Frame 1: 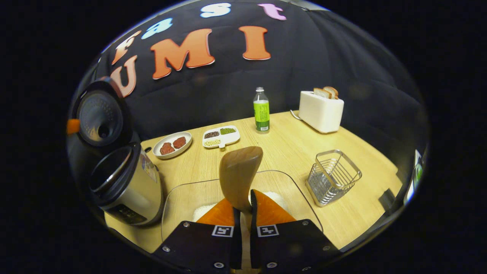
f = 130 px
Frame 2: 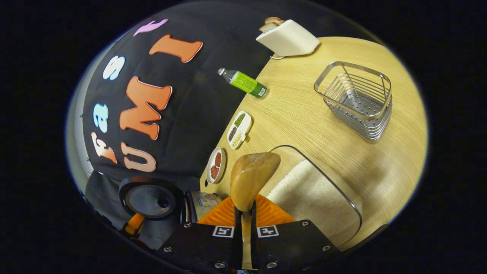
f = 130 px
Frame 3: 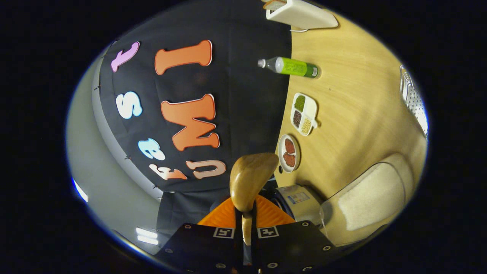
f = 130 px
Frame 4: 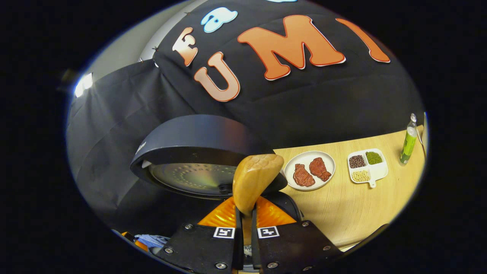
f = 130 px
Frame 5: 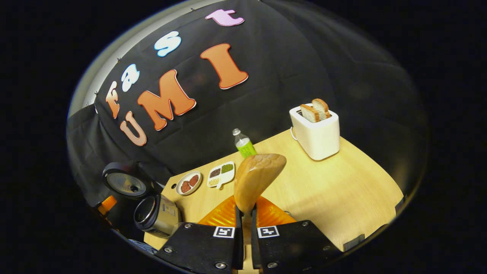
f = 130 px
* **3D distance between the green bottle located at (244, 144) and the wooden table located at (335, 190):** 35 cm.
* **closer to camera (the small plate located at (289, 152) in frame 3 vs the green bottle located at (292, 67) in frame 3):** The green bottle.
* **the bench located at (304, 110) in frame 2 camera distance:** 26 cm.
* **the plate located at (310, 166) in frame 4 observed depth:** 43 cm.
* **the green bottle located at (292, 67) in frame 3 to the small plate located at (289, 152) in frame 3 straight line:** 46 cm.
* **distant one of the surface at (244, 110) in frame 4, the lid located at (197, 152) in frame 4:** The surface at (244, 110) in frame 4.
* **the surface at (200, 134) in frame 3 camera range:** 68 cm.
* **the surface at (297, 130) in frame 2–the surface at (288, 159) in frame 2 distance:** 8 cm.
